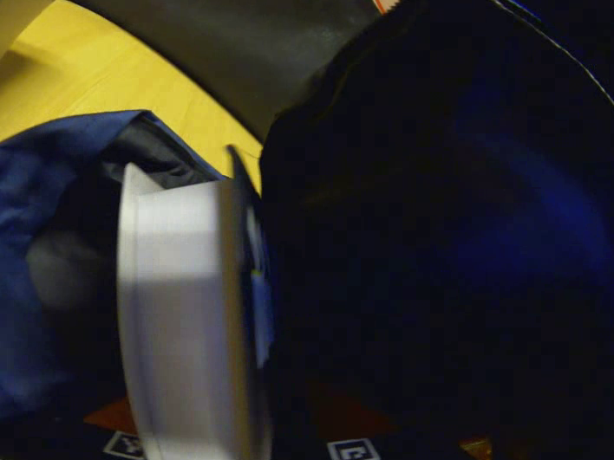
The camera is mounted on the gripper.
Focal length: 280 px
Prompt: What distance is pixel [271, 53] from the camera at?
Options: 13.2 in | 25.8 in | 50.5 in
Response: 13.2 in

Prompt: What distance is pixel [220, 96] from the camera at?
Options: 15.8 in | 11.2 in | 7.9 in
Response: 15.8 in

Prompt: What distance is pixel [227, 72] from the camera at?
Options: 26.7 in | 14.1 in
Response: 14.1 in

Prompt: What distance is pixel [325, 55] from the camera at?
Options: 42.7 in | 13.6 in | 24.1 in | 75.6 in
Response: 13.6 in

Prompt: What distance is pixel [263, 120] from the camera at?
Options: 10.5 in | 18.3 in
Response: 18.3 in

Prompt: What distance is pixel [241, 67] from the camera at?
Options: 13.9 in | 28.6 in
Response: 13.9 in

Prompt: More than 20 in between the camera and pixel [195, 51]?
Options: No | Yes
Response: No

